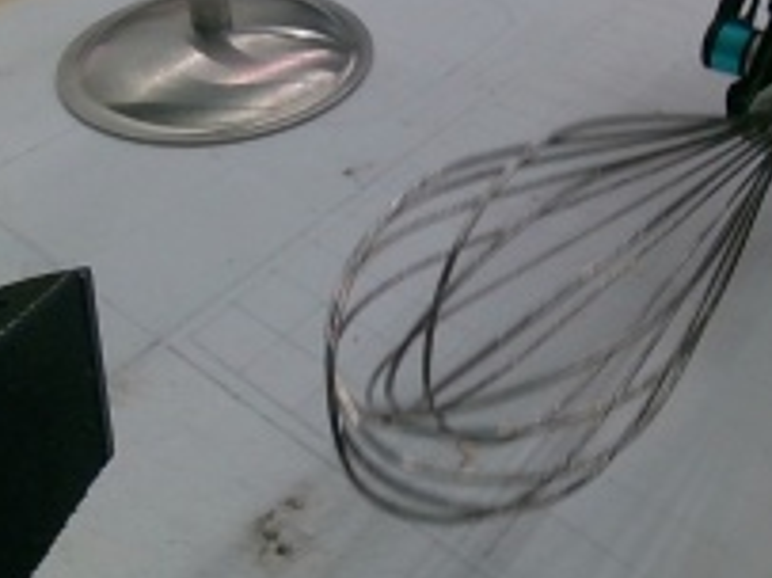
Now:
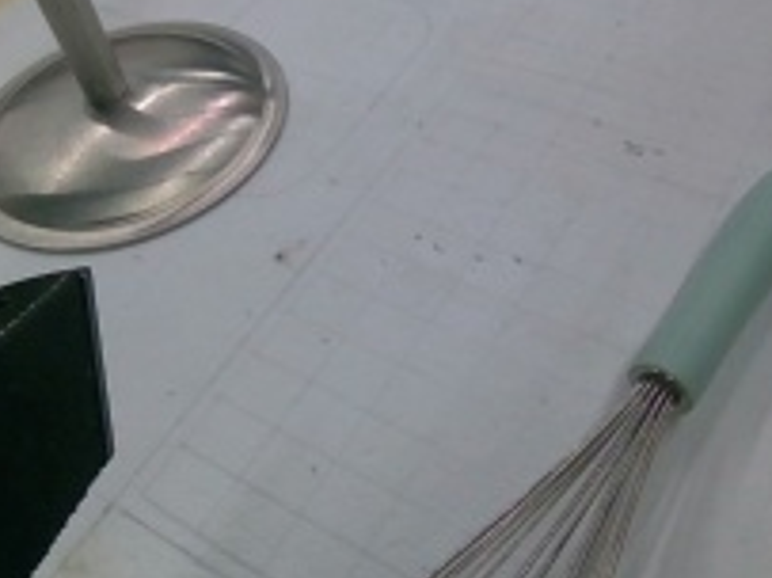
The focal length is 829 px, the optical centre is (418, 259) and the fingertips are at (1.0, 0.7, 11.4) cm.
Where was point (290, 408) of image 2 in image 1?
[341, 289]
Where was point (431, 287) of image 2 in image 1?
[486, 213]
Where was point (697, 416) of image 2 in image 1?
[726, 327]
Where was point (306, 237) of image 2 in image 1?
[374, 161]
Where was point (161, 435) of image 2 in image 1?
[216, 292]
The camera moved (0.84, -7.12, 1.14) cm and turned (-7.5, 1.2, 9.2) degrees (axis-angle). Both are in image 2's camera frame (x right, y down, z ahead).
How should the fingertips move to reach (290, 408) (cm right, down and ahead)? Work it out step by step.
In image 1: (341, 289)
Lens distortion: small
Corrected for the turn = (341, 289) rotated by (7.5, -1.2, -9.2) degrees = (320, 194)
Shift in y = 194 − 408 = -214 px
Pixels from centre = 194 − 259 = -65 px
Depth = (focal length × move down − pixels from centre × move ahead) ÷ shift = (829 × (-7.12) − (-65) × 1.14) ÷ (-214) = (-5902.48 − (-74.1)) ÷ (-214) = -5828.38 ÷ (-214) = 27.2 cm
Right of the camera = (x − centre x) × depth ÷ focal length = (290 − 418) × 27.2 ÷ 829 = -4.2 cm
Down from the camera = (y − centre y) × depth ÷ focal length = (408 − 259) × 27.2 ÷ 829 = 4.9 cm
Offset = (right, down, depth) − fingertips = (-4.2, 4.9, 27.2) − (1.0, 0.7, 11.4) = (-5.2, 4.2, 15.8) cm
Is that point where the fingertips would close? no
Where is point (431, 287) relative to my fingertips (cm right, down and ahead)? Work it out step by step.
In image 1: (486, 213)
Lens distortion: small
Corrected for the turn = (486, 213) rotated by (7.5, -1.2, -9.2) degrees = (452, 94)
Shift in y = 94 − 287 = -193 px
Pixels from centre = 94 − 259 = -165 px
Depth = (focal length × move down − pixels from centre × move ahead) ÷ shift = (829 × (-7.12) − (-165) × 1.14) ÷ (-193) = (-5902.48 − (-188.1)) ÷ (-193) = -5714.38 ÷ (-193) = 29.6 cm
Right of the camera = (x − centre x) × depth ÷ focal length = (431 − 418) × 29.6 ÷ 829 = 0.5 cm
Down from the camera = (y − centre y) × depth ÷ focal length = (287 − 259) × 29.6 ÷ 829 = 1.0 cm
Offset = (right, down, depth) − fingertips = (0.5, 1.0, 29.6) − (1.0, 0.7, 11.4) = (-0.5, 0.3, 18.2) cm
Is that point where the fingertips would close? no
